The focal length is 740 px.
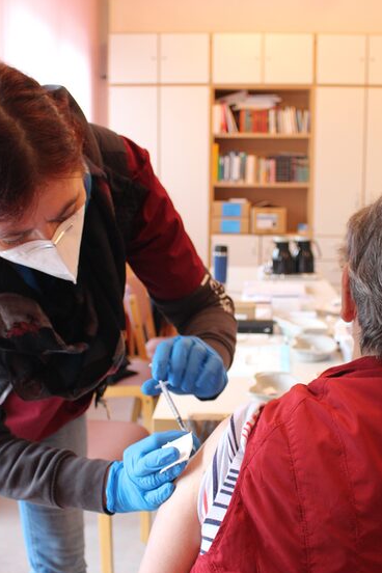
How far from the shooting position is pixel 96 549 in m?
2.73

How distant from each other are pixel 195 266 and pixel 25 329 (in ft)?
1.43

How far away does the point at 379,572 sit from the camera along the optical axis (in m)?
0.73

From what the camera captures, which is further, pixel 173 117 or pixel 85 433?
pixel 173 117

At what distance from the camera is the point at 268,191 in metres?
6.41

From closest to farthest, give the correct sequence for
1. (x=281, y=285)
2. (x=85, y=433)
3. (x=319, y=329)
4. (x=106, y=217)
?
(x=106, y=217), (x=85, y=433), (x=319, y=329), (x=281, y=285)

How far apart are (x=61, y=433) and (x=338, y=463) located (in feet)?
2.76

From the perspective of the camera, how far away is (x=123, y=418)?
419cm

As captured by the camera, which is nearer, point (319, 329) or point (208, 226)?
point (319, 329)

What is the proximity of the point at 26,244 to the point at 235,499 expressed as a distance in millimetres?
549

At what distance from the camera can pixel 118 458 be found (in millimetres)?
2155

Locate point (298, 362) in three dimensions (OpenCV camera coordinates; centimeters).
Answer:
(32, 23, 218)

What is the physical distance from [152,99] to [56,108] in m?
5.01

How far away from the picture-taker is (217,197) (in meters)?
6.39

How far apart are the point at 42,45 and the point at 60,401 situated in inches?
149

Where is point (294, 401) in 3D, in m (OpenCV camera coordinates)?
(0.11, 0.13, 0.80)

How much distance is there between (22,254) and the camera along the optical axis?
3.78 ft

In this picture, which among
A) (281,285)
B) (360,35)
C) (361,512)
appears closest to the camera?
(361,512)

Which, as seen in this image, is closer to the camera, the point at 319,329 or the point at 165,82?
the point at 319,329

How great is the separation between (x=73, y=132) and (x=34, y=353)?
0.38 m

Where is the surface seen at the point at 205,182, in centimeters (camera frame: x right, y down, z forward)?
(11, -84, 600)

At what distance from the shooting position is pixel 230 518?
0.77 m

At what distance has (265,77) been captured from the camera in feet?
19.2
